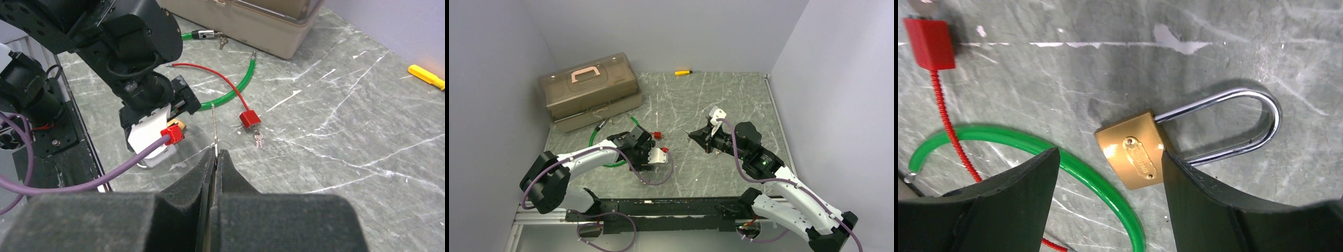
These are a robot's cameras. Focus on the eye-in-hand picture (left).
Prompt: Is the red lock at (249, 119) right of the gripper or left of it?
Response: It's right for the red lock at (249, 119).

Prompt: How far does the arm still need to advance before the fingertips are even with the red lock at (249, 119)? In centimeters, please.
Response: Around 21.4 cm forward.

